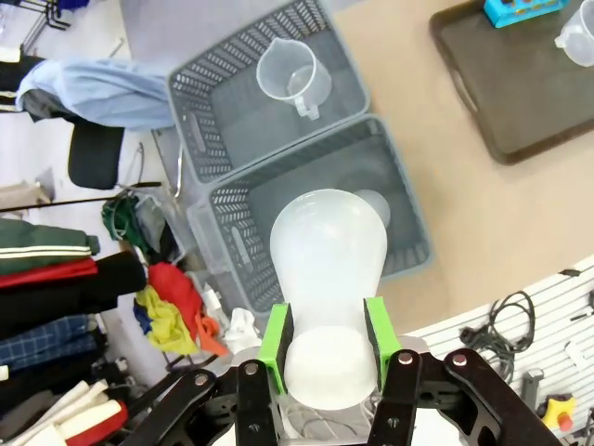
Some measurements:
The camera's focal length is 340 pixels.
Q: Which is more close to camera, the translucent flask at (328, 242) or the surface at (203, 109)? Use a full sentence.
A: Comparing the translucent flask at (328, 242) and the surface at (203, 109), the smaller distance from the camera belongs to the translucent flask at (328, 242).
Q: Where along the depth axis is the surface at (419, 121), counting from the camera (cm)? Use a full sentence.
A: Looking through the camera, the surface at (419, 121) is about 53.0 centimeters away.
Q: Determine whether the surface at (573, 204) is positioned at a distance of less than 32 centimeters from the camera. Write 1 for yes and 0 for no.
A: 0
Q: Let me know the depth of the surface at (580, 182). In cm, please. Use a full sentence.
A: In this image, the depth of the surface at (580, 182) is roughly 44.6 centimeters.
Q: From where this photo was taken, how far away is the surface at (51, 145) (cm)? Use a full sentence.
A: Measured from the camera, the surface at (51, 145) is 218.6 centimeters away.
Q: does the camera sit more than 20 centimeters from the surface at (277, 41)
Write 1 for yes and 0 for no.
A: 1
